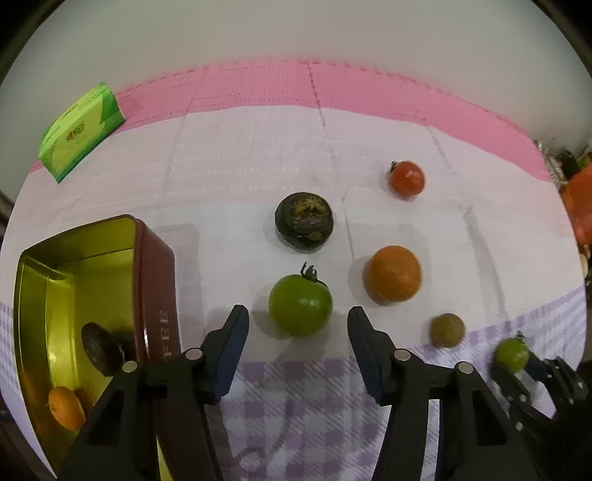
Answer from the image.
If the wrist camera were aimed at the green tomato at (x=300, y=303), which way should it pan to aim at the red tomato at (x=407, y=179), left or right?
right
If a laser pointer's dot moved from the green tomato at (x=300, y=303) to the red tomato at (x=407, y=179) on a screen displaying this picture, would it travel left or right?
right
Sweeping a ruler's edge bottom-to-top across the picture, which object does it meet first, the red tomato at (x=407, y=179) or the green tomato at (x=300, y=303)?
the green tomato
